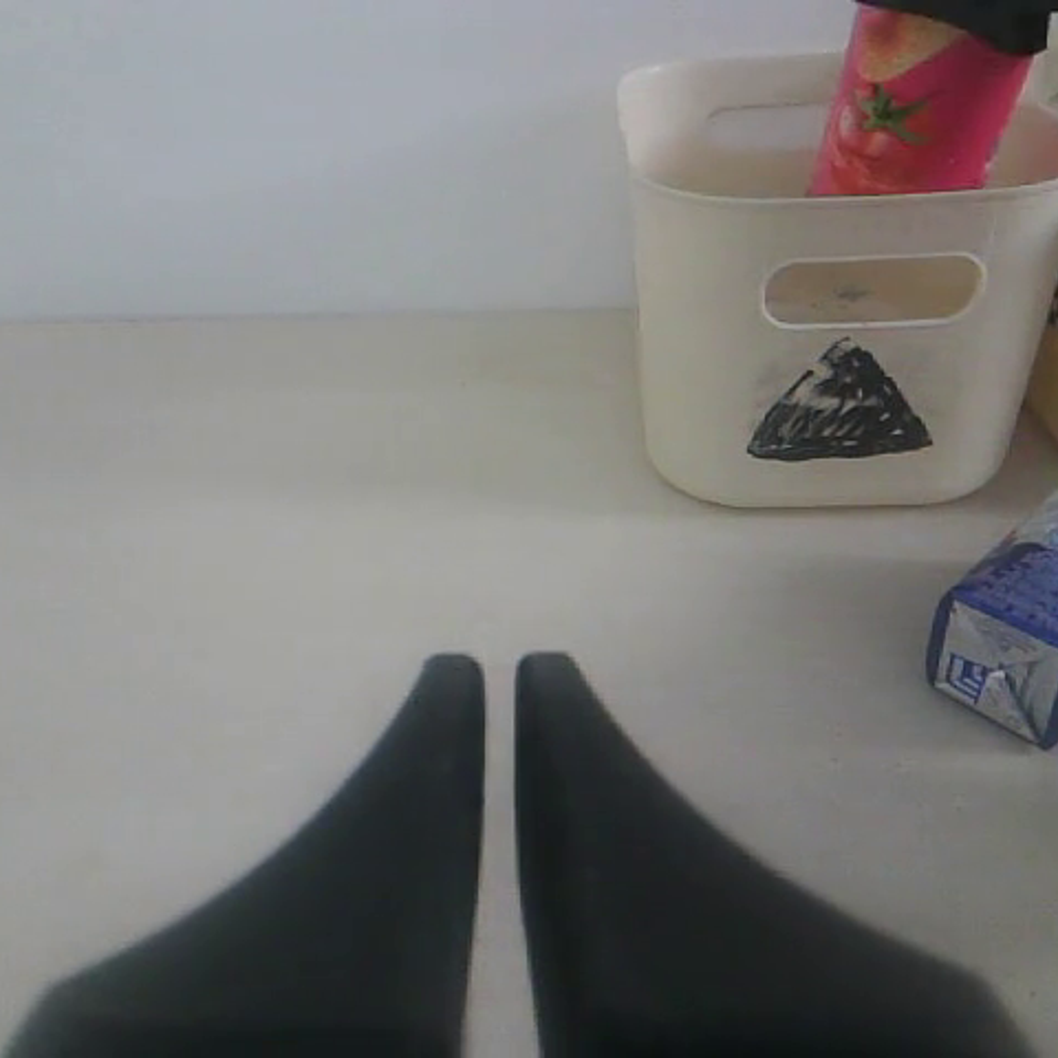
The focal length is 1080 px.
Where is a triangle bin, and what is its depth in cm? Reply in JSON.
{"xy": [686, 329], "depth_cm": 43.8}
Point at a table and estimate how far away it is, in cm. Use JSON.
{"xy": [137, 552], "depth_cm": 48.6}
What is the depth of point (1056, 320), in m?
0.482
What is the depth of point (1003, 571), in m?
0.357
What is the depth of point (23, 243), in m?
0.690
